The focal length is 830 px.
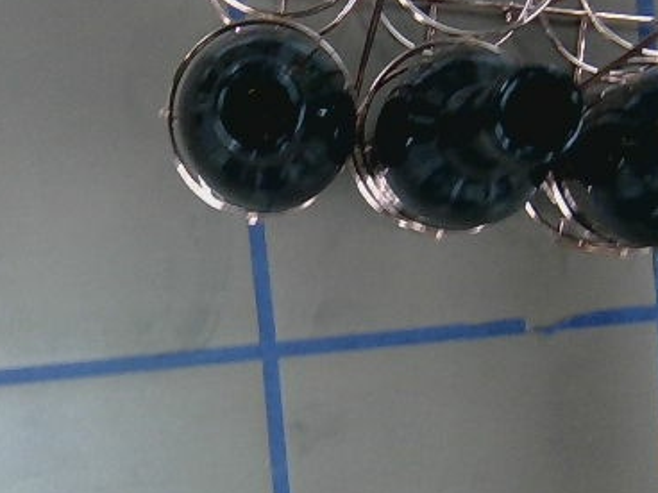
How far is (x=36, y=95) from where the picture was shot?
480 millimetres

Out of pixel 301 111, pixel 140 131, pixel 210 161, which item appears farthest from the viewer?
pixel 140 131

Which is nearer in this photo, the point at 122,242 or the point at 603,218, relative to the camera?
the point at 603,218

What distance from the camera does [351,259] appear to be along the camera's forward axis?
489 millimetres

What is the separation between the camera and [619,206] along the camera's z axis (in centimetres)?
33.1

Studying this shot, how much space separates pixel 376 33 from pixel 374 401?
0.217 m

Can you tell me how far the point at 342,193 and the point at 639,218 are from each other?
0.197 m

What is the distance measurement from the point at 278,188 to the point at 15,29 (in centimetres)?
23.7

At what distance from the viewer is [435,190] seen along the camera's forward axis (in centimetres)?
32.6

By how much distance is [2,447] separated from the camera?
0.485m

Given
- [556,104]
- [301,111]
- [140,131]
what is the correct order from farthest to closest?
[140,131], [301,111], [556,104]

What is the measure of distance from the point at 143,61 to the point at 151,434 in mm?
220

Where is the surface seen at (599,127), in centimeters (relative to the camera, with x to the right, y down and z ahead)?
(10.7, -4.7, 33.1)

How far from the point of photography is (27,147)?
0.481 meters

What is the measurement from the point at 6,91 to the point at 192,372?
195 mm

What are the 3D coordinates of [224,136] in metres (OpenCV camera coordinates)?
(-0.040, -0.042, 0.315)

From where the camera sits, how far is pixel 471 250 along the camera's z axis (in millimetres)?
492

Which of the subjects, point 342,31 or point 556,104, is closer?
point 556,104

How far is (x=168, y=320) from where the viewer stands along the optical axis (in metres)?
0.487

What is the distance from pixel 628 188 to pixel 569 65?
0.188m

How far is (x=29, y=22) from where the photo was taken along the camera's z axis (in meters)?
0.478

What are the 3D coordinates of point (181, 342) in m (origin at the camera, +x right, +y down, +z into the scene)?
(-0.088, 0.057, 0.487)

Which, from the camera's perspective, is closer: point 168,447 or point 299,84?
point 299,84
